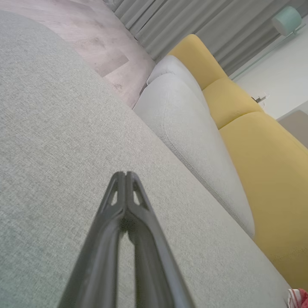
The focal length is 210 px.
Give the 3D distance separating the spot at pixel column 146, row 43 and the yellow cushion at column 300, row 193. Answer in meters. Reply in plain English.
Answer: The yellow cushion at column 300, row 193 lies at a distance from the spot at pixel column 146, row 43 of about 3.17 metres.
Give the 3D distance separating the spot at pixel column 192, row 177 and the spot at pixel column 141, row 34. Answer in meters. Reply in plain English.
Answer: The spot at pixel column 141, row 34 lies at a distance from the spot at pixel column 192, row 177 of about 3.40 metres.
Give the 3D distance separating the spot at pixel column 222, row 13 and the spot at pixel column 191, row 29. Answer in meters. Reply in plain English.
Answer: The spot at pixel column 191, row 29 lies at a distance from the spot at pixel column 222, row 13 of about 0.45 metres.
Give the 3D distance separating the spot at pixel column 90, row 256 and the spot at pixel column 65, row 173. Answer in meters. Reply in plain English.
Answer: The spot at pixel column 65, row 173 lies at a distance from the spot at pixel column 90, row 256 of about 0.13 metres.
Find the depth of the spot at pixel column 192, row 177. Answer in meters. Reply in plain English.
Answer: Along the camera's viewing axis, the spot at pixel column 192, row 177 is 0.45 metres out.
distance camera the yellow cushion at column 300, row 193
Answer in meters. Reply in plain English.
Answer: Judging by eye, the yellow cushion at column 300, row 193 is 0.86 metres from the camera.
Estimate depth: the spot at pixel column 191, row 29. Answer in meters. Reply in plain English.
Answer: Measured from the camera, the spot at pixel column 191, row 29 is 3.22 metres away.
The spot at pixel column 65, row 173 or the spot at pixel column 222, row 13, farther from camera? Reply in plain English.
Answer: Between the spot at pixel column 65, row 173 and the spot at pixel column 222, row 13, the greater distance from the camera belongs to the spot at pixel column 222, row 13.
